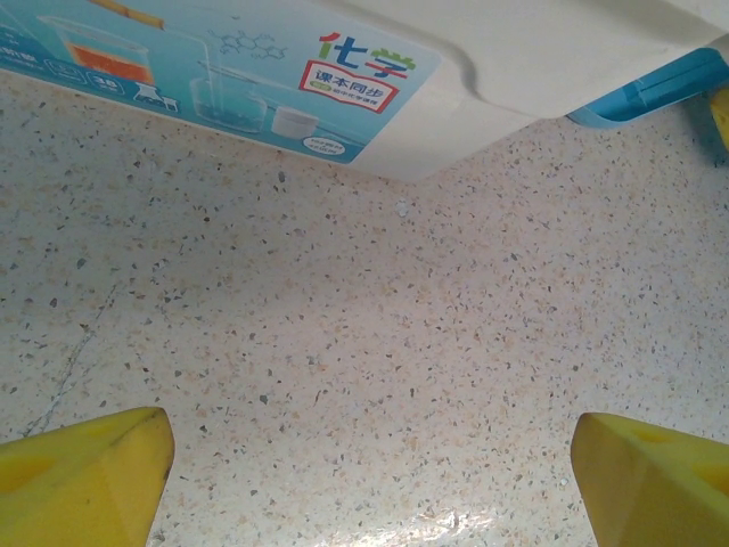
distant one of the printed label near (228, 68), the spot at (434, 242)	The spot at (434, 242)
